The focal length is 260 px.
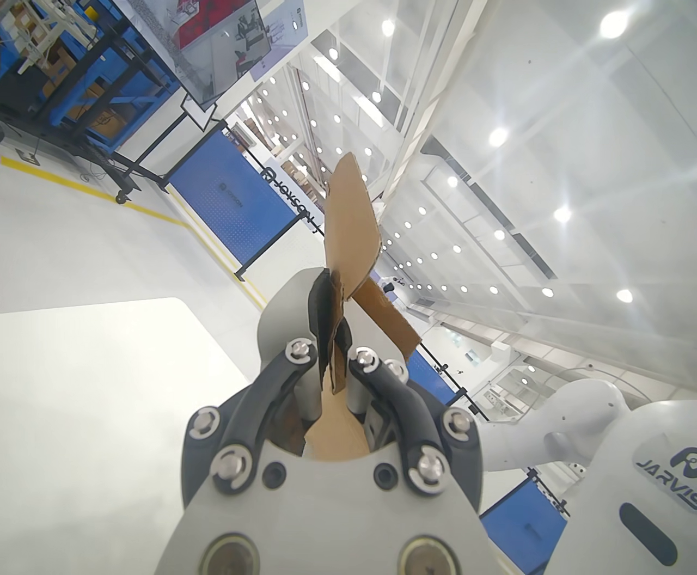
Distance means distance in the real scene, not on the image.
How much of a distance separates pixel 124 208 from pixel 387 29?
12.388 ft

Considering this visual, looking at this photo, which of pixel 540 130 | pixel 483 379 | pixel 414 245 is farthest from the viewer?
pixel 414 245

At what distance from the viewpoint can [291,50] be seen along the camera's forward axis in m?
2.867

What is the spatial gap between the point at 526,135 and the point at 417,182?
95.66 inches

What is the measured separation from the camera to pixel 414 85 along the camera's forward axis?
11.299ft

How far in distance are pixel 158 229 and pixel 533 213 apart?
4665 mm

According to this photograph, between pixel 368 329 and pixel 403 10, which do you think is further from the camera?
pixel 403 10

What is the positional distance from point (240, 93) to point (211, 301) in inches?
96.79

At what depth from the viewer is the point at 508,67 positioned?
8.276ft

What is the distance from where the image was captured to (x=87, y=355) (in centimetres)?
37.5

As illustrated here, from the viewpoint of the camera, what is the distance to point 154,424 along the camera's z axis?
1.295ft

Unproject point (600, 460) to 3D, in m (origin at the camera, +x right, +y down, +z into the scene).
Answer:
(0.325, 0.204, 0.284)

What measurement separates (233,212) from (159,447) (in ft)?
10.398

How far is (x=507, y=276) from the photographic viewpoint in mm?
5106

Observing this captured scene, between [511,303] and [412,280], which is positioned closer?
[511,303]

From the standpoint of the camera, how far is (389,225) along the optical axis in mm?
6869

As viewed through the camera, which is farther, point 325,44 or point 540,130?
point 325,44

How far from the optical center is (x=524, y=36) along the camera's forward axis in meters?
2.192

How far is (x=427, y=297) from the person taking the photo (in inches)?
275.26

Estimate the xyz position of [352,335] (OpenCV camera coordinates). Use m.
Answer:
(0.007, 0.017, 0.101)

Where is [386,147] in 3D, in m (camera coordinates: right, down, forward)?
(0.999, -2.700, 4.795)

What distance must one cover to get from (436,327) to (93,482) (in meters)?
7.004

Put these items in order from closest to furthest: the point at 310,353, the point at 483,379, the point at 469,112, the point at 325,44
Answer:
1. the point at 310,353
2. the point at 469,112
3. the point at 325,44
4. the point at 483,379
